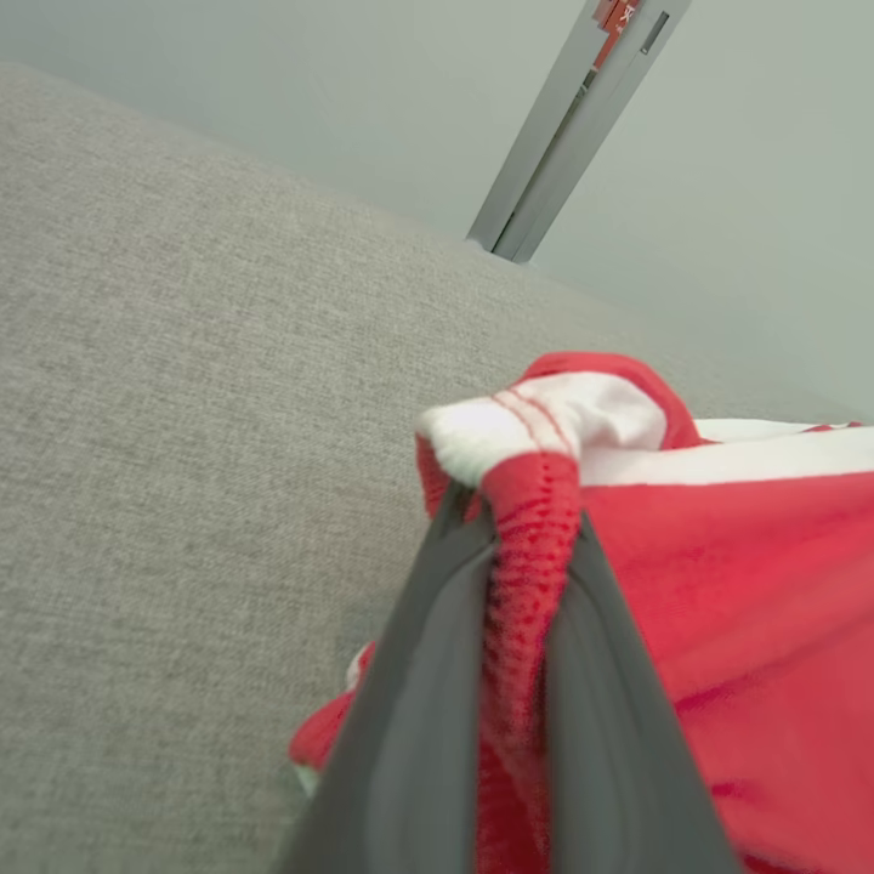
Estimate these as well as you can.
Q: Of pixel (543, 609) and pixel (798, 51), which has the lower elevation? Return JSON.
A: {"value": "pixel (543, 609)"}
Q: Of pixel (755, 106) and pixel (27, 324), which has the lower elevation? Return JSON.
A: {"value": "pixel (27, 324)"}
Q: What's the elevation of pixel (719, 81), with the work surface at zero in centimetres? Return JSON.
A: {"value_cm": 9.3}
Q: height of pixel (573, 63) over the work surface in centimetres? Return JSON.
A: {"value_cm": 4.6}
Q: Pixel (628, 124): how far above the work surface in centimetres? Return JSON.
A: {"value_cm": 2.4}
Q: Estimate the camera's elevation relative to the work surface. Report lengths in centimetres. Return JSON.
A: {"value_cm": 12.2}
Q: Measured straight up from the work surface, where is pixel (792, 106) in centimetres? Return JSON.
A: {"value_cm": 10.8}
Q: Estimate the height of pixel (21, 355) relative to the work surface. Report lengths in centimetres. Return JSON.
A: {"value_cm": 0.0}
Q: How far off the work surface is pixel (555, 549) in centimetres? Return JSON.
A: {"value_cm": 7.1}
